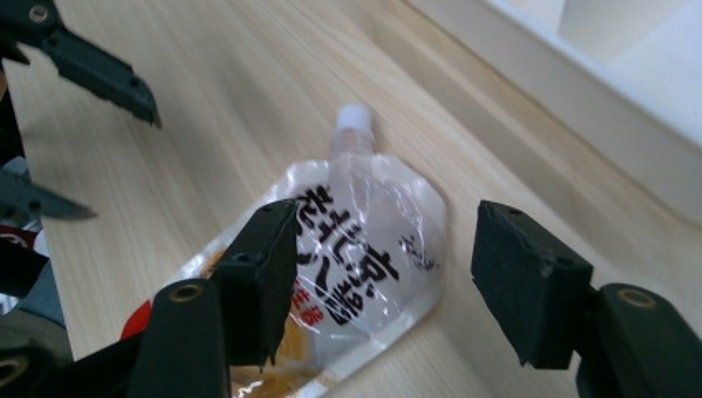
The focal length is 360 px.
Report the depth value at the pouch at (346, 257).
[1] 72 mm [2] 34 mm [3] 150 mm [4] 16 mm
3

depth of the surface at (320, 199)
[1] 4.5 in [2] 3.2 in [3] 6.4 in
3

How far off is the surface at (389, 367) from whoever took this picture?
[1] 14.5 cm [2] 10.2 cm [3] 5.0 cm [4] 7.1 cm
1

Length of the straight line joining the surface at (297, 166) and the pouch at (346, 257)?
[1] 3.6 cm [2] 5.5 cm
2

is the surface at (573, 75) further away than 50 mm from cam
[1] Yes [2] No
1

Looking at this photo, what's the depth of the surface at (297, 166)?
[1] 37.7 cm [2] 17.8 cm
2

